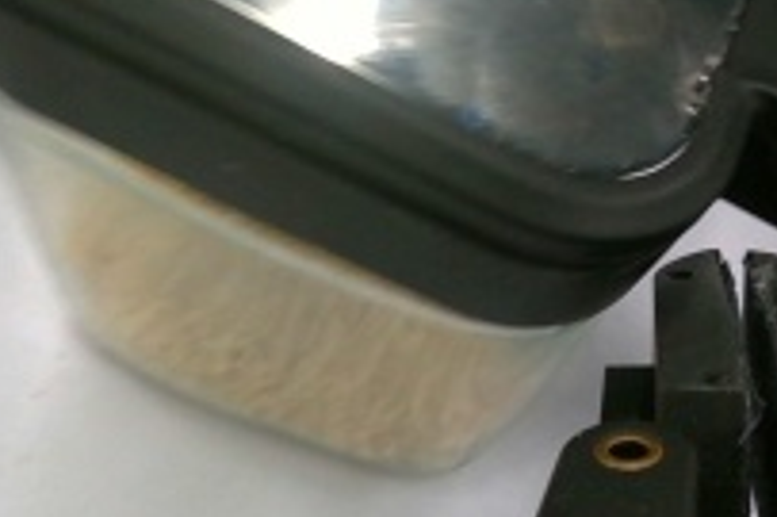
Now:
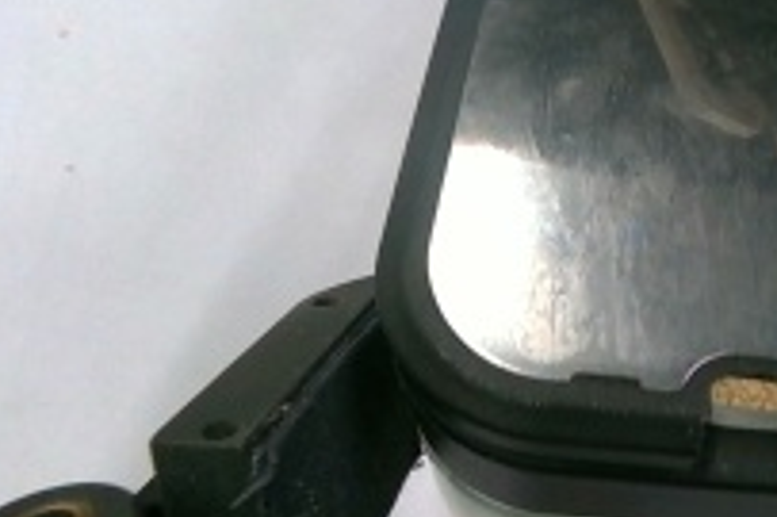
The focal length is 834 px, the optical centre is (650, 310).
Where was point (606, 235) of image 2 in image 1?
out of view
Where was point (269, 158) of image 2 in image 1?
out of view
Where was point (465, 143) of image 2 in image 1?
out of view
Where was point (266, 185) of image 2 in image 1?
out of view
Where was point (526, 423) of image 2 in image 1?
on the gripper
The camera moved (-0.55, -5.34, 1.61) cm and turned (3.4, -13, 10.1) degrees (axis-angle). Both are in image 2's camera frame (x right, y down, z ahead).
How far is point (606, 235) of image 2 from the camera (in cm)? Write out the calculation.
Match in image 1: out of view, so can't triangulate
Estimated depth ≈ 7.6 cm
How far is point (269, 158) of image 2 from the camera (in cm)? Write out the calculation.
Match in image 1: out of view, so can't triangulate
Estimated depth ≈ 18.8 cm
